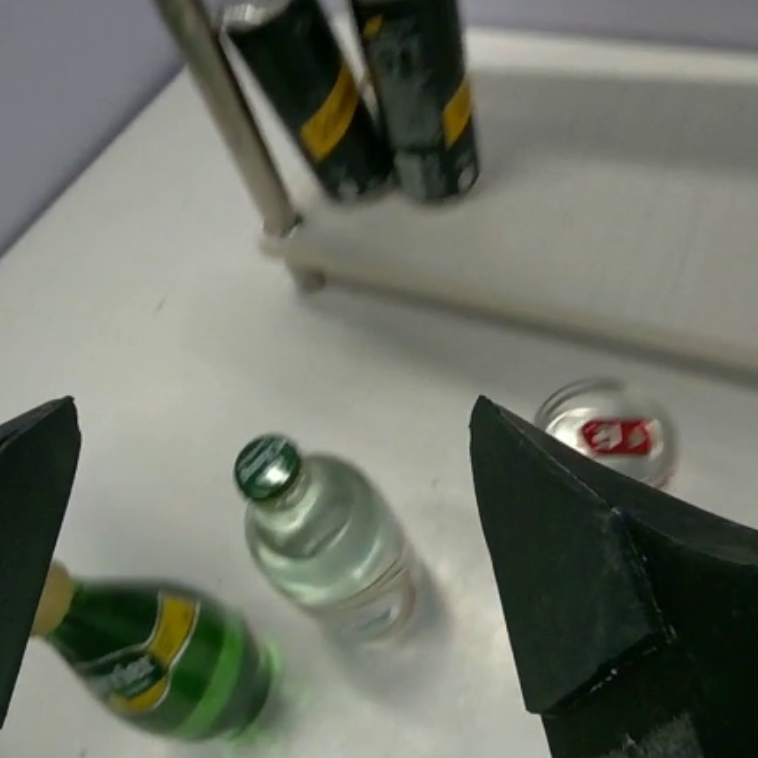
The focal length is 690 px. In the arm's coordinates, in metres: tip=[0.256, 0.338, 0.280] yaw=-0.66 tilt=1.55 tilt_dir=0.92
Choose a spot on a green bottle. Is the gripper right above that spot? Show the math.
Green bottle: pixel (173, 662)
Spot straight below the gripper: (469, 678)
Gap right in the image ≈ -0.107 m
Gap up in the image ≈ -0.009 m (as if seen from straight overhead; perspective puts the point's pixel above the landing spot)
Image right, in the arm's axes = (cos(yaw), sin(yaw)) = (cos(-0.66), sin(-0.66)) = (0.790, -0.613)
Image up, in the arm's axes = (-sin(yaw), cos(yaw)) = (0.613, 0.790)
Move = gap right × image right + gap up × image up = -0.107 × (0.790, -0.613) + (-0.009) × (0.613, 0.790) = (-0.090, 0.058) m
Target = tip + move = (0.256, 0.338) + (-0.090, 0.058) = (0.166, 0.396) m
Length of the move = √((-0.090)² + 0.058²) = 0.107 m
Lined up (within 0.02 m)? 0.107 ≥ 0.02, so no
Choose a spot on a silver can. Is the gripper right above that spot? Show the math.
Silver can: pixel (604, 419)
Spot straight below the gripper: (469, 678)
Gap right in the image ≈ 0.081 m
Gap up in the image ≈ 0.059 m
Image right, in the arm's axes = (cos(yaw), sin(yaw)) = (cos(-0.66), sin(-0.66)) = (0.790, -0.613)
Image up, in the arm's axes = (-sin(yaw), cos(yaw)) = (0.613, 0.790)
Move = gap right × image right + gap up × image up = 0.081 × (0.790, -0.613) + 0.059 × (0.613, 0.790) = (0.100, -0.003) m
Target = tip + move = (0.256, 0.338) + (0.100, -0.003) = (0.356, 0.335) m
Length of the move = √(0.100² + (-0.003)²) = 0.100 m
Lined up (within 0.02 m)? 0.100 ≥ 0.02, so no
